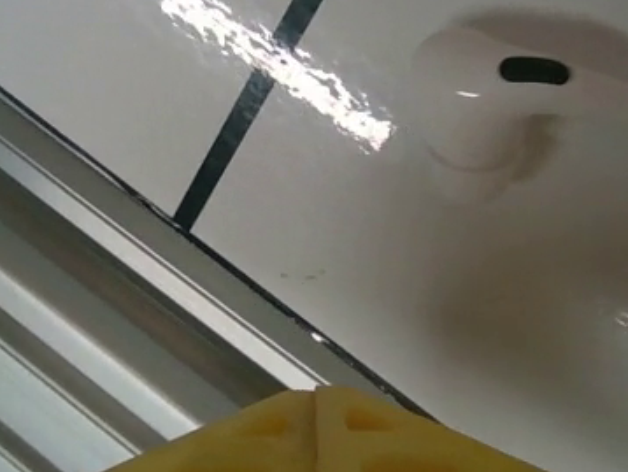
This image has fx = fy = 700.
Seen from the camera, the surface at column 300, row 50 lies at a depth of ten centimetres.
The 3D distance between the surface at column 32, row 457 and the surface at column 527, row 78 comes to fourteen centimetres.
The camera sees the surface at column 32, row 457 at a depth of sixteen centimetres.
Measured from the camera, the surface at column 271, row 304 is twelve centimetres away.
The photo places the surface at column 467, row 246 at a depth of ten centimetres.
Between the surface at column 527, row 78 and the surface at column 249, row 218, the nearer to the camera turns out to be the surface at column 527, row 78.
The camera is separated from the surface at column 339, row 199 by eleven centimetres.
